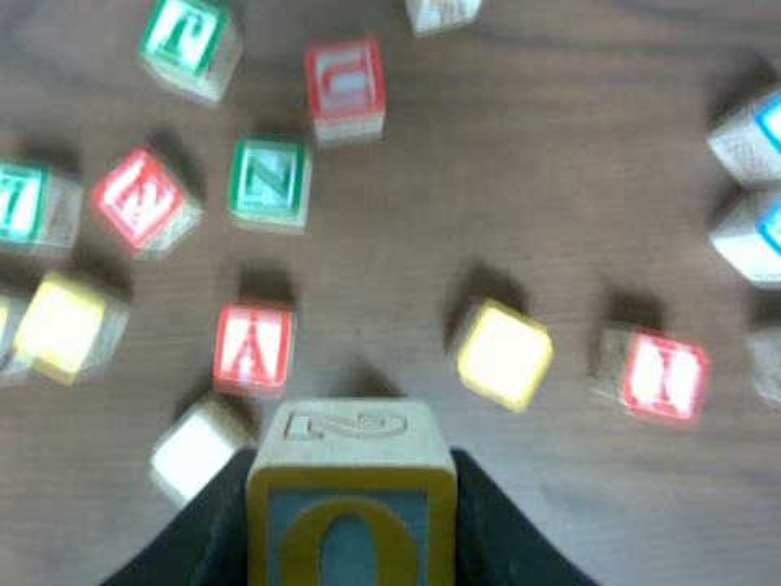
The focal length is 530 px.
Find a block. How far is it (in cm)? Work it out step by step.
Pixel: (350, 489)
Edges: (246, 492), (456, 492)
Size in pixels = 456 - 246 = 210 px
True size ≈ 2.9 cm
Distance from the camera = focal length * true size / size in pixels = 530 * 2.9 / 210 = 7.3 cm
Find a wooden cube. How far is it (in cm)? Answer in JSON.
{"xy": [25, 220], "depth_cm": 21.8}
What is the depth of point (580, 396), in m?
0.24
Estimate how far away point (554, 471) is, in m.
0.25
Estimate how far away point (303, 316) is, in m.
0.25
